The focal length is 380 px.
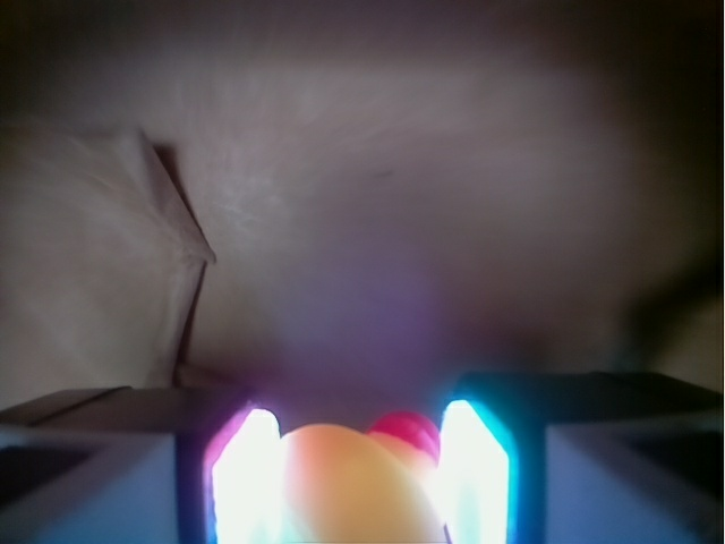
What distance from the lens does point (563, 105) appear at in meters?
0.071

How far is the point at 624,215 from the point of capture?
0.076 meters

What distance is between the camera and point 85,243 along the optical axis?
3.22 inches

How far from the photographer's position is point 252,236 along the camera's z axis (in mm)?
81

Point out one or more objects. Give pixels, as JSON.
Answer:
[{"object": "yellow duck", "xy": [356, 481]}]

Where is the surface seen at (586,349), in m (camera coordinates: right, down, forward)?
(0.055, 0.016, 0.082)

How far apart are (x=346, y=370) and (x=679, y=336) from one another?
0.078 meters

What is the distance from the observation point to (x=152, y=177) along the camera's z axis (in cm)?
7.8

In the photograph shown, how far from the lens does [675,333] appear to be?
0.264ft

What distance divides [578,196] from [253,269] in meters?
0.071

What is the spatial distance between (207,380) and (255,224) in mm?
39

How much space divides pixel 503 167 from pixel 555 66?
2.1 centimetres

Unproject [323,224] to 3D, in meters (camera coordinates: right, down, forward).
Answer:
(-0.004, -0.011, 0.080)

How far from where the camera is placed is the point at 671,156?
0.239 feet

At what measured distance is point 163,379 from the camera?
0.087 metres
